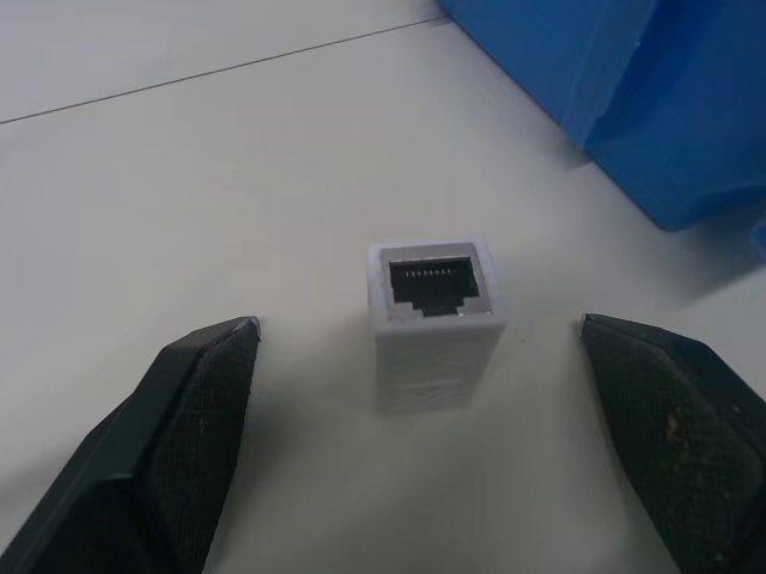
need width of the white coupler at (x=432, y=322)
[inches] The white coupler at (x=432, y=322): about 0.8 in.
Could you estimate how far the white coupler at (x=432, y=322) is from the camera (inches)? That's 2.9 in.
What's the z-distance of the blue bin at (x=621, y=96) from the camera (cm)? I'd estimate 11.1 cm.
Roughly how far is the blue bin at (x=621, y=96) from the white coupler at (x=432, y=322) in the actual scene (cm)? That's roughly 8.0 cm.
